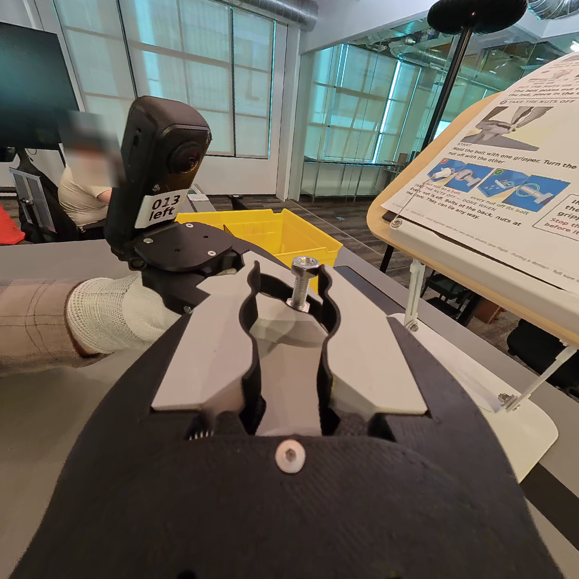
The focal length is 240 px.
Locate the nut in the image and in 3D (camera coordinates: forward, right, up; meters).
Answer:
(305, 264), at (0.144, 0.010, 0.015)

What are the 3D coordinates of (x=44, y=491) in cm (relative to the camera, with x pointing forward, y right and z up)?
(18.9, -19.1, -15.7)

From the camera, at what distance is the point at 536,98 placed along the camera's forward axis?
0.265m

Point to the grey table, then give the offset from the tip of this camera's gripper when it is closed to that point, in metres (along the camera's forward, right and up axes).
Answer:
(47,423), offset (0.077, -0.229, -0.141)

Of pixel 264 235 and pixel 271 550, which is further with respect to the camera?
pixel 264 235

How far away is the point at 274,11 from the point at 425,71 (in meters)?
3.304

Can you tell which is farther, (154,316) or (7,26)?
(7,26)

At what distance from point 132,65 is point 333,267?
504.7 centimetres

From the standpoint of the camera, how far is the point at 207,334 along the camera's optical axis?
0.084 m

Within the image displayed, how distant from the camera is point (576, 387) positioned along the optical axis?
1060 millimetres

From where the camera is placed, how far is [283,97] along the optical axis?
463.9cm

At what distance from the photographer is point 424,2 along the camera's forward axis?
232.2 centimetres

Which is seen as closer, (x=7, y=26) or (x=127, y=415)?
(x=127, y=415)

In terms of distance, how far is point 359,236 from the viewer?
3.973m

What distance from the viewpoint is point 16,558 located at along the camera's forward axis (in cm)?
16.1

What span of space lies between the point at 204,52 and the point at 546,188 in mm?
5406

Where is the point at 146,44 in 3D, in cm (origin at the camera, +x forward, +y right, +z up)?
(353.4, -207.7, 356.0)

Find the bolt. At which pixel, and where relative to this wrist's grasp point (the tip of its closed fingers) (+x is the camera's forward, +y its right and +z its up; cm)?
[299,292], offset (0.5, 0.6, -1.7)

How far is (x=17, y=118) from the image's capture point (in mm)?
2358

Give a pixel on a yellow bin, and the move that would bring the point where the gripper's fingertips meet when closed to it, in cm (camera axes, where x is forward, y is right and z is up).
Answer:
[282, 232], offset (41.3, -1.8, 11.9)

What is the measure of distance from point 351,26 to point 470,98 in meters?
2.290
